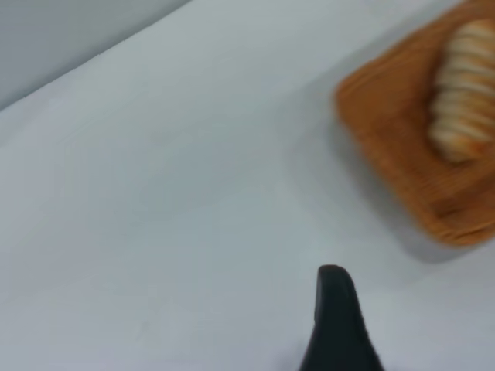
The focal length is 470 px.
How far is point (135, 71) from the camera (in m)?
0.63
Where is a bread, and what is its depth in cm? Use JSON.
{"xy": [462, 107], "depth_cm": 47.4}
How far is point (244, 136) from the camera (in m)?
0.58
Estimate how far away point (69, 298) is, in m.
0.56
